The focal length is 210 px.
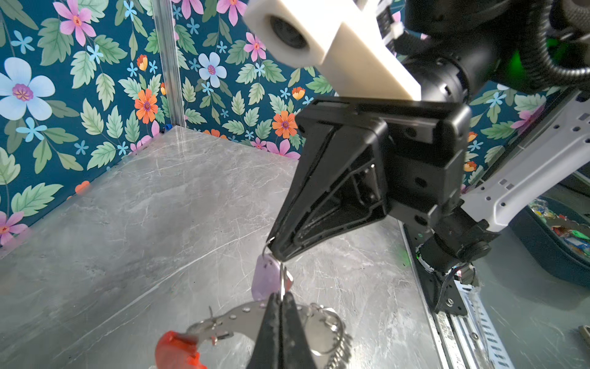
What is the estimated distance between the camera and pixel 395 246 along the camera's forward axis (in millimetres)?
478

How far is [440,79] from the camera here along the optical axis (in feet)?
0.414

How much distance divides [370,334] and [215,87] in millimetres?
695

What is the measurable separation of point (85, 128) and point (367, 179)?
570 millimetres

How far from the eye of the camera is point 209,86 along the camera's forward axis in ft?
2.111

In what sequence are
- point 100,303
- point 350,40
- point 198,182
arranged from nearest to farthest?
point 350,40 < point 100,303 < point 198,182

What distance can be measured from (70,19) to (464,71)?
1.913 ft

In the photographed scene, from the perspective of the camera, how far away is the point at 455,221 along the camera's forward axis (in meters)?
0.367

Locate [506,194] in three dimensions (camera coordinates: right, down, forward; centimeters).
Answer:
(34.4, 1.1, 31.7)

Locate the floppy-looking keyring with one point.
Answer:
(243, 314)

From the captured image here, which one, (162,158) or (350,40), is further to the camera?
(162,158)

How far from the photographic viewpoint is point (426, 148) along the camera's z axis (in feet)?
0.344

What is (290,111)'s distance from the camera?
64.5 centimetres

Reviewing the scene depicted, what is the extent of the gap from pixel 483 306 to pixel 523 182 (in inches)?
9.94

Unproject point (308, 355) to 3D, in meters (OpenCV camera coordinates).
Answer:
(0.008, 0.047, 0.061)

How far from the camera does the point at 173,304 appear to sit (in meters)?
0.317

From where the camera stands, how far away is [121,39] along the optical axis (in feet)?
1.522

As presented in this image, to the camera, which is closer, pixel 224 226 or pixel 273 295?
pixel 273 295
